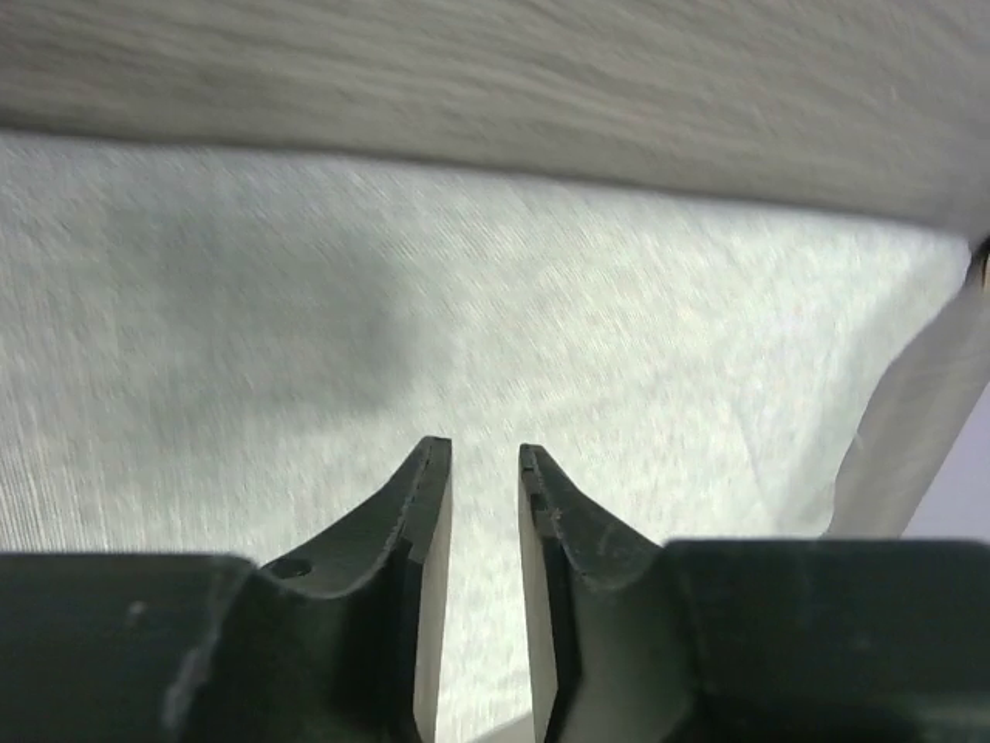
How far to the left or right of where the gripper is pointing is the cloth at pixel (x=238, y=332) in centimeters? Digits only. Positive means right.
-5.5

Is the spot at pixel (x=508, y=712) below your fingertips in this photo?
yes

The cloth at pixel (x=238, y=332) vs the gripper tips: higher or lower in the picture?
higher

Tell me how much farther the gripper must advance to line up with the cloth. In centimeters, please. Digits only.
1.4

